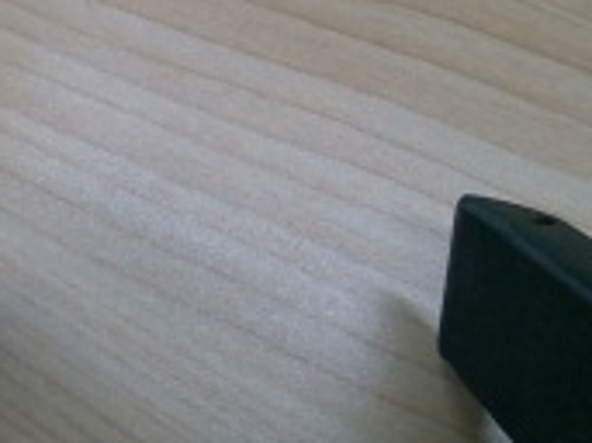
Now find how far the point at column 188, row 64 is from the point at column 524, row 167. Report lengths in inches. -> The distance is about 2.3in.
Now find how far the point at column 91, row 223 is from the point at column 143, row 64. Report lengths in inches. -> The distance is about 1.3in.
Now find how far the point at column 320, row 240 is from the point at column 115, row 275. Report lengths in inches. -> The distance is about 1.3in.
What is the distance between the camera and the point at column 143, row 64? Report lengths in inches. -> Close to 5.1in.
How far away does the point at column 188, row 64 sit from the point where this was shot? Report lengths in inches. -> Looks like 5.1in.
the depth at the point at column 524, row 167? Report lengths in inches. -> It's roughly 5.2in from the lens.
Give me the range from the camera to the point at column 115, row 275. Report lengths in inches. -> Maybe 4.4in.
